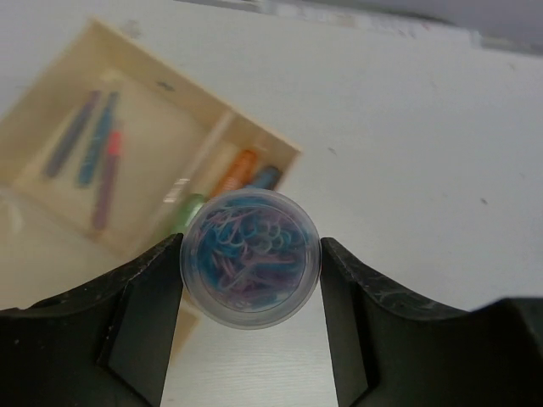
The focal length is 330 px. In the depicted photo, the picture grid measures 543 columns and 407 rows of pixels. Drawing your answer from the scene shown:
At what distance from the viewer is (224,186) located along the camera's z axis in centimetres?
33.7

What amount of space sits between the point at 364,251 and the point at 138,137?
0.891 ft

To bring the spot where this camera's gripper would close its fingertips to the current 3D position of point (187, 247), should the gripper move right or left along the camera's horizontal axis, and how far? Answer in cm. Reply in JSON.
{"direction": "left", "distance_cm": 2.7}

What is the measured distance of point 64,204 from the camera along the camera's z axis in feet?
1.052

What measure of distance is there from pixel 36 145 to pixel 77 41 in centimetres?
10.7

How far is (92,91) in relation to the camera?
0.341 m

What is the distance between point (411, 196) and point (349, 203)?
7.9 cm

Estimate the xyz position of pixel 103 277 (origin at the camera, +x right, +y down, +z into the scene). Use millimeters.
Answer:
(-47, 20, 96)

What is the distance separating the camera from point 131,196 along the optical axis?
33.3 cm

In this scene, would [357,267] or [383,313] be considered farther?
[357,267]

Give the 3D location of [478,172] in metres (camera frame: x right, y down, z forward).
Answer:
(0.267, -0.043, 0.414)

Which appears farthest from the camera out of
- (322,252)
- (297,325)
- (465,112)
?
(465,112)

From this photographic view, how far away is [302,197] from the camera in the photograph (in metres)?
0.369

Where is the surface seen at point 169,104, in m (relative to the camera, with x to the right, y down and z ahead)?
(-0.099, -0.106, 0.344)

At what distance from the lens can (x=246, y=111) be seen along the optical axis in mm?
373

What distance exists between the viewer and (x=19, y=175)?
31.7 centimetres

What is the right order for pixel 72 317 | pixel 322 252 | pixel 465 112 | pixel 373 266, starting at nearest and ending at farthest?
pixel 72 317 < pixel 322 252 < pixel 373 266 < pixel 465 112

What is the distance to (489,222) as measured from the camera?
40.5cm

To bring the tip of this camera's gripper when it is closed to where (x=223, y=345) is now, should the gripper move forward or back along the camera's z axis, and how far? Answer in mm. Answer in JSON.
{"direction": "forward", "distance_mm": 180}

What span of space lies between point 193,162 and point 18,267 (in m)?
0.188

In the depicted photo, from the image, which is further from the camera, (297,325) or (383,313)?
(297,325)

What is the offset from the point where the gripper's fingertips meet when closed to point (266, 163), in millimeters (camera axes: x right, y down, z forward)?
(7, -62, 195)

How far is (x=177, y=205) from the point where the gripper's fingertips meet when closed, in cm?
19.9

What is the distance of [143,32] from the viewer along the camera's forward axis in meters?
0.369

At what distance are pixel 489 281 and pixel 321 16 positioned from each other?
382 mm

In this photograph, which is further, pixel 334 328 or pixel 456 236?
pixel 456 236

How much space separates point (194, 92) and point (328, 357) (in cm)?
29.5
